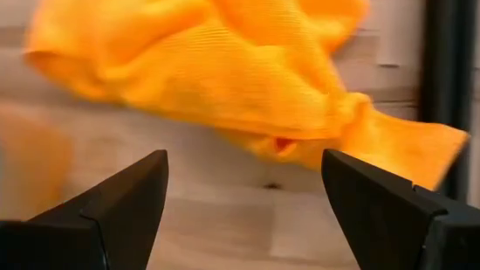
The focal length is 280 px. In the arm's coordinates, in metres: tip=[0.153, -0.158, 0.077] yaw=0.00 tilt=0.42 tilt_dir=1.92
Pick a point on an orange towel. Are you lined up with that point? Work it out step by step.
Orange towel: pixel (195, 38)
Spot straight below the gripper: (254, 148)
Error right in the picture ≈ -0.037 m
Error up in the picture ≈ 0.067 m
Picture right, in the arm's axes = (cos(yaw), sin(yaw)) = (cos(0.00), sin(0.00)) = (1.000, 0.000)
Picture up, in the arm's axes = (-sin(yaw), cos(yaw)) = (0.000, 1.000)
Move = error right × picture right + error up × picture up = -0.037 × (1.000, 0.000) + 0.067 × (0.000, 1.000) = (-0.037, 0.067) m
New position = tip + move = (0.153, -0.158) + (-0.037, 0.067) = (0.116, -0.091) m
Distance to move = √((-0.037)² + 0.067²) = 0.077 m
Lined up (within 0.02 m)? 0.077 ≥ 0.02, so no
